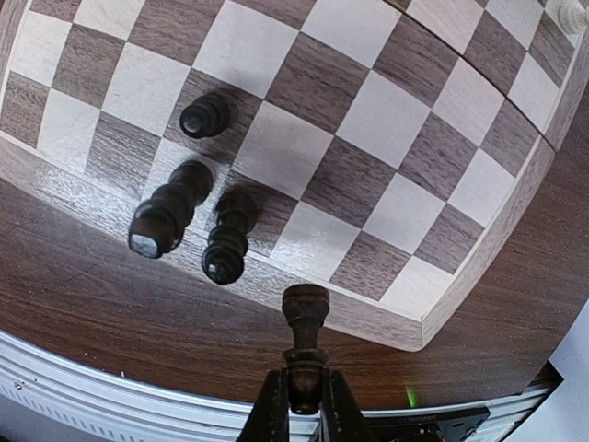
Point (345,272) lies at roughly 14 centimetres from the camera.
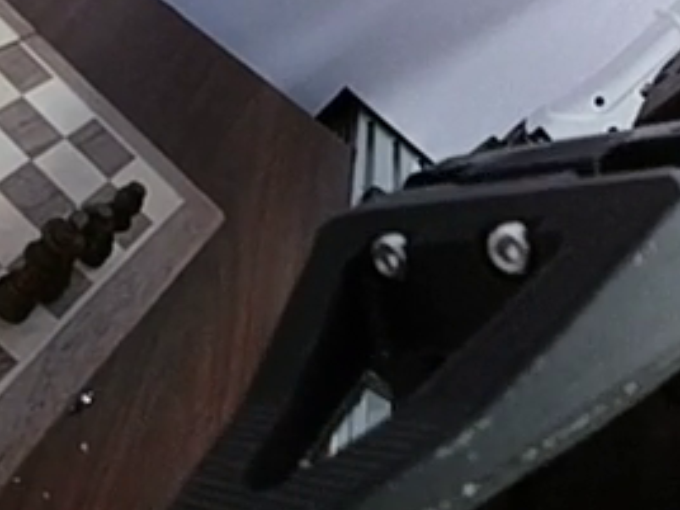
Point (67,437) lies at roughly 32 centimetres from the camera.
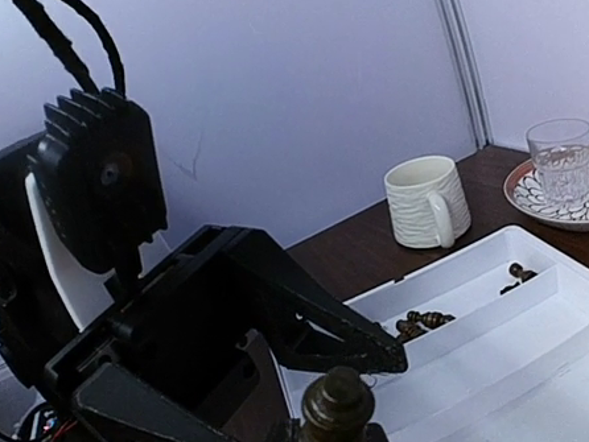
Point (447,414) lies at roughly 28 centimetres from the camera.
